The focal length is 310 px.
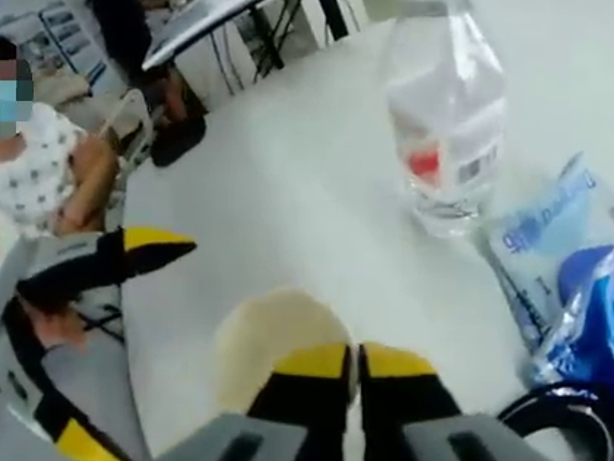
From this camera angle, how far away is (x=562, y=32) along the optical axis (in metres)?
0.265

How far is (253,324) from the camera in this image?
0.128 metres

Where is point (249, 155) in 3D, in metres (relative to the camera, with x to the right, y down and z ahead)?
(-0.067, -0.083, 0.337)

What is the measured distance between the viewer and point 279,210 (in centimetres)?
27.4

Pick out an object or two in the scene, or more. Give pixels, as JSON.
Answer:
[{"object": "black cable", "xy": [585, 439]}]

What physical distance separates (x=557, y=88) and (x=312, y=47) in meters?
1.943

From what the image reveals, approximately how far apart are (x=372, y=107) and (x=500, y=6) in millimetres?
379

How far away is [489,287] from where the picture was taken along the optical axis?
0.170 metres

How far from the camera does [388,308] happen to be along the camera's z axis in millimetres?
192

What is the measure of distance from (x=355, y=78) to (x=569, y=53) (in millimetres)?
304

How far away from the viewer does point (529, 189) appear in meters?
0.188

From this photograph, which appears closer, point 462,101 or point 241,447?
point 241,447

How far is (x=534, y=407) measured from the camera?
107mm

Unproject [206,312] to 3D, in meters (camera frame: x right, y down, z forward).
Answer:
(-0.087, 0.070, 0.246)

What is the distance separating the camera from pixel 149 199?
0.380 meters

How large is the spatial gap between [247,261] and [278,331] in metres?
0.139

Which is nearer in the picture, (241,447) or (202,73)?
(241,447)

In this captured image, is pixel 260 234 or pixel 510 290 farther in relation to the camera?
pixel 260 234
